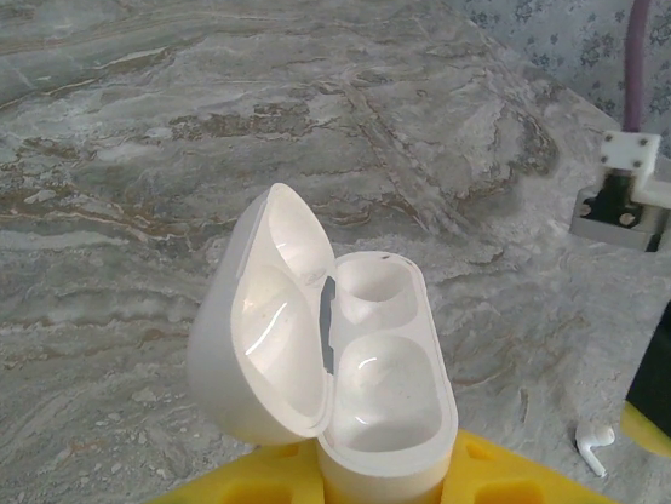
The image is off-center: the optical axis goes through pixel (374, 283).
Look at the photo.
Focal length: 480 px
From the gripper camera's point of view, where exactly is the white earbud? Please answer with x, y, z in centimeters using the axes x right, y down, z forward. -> (13.9, 9.7, 30.3)
